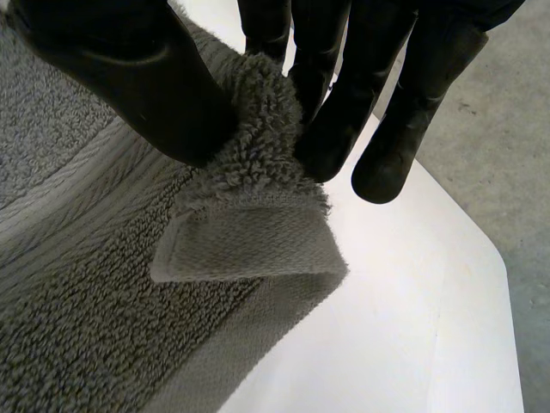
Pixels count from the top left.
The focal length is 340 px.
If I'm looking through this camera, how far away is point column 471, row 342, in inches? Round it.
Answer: 13 inches.
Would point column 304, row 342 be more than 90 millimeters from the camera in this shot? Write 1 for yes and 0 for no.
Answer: 1
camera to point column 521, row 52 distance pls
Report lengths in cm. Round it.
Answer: 46 centimeters.
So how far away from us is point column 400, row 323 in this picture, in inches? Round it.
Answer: 11 inches.
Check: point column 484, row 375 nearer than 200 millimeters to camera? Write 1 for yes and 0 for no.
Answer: 0
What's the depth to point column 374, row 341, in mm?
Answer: 255 millimeters.
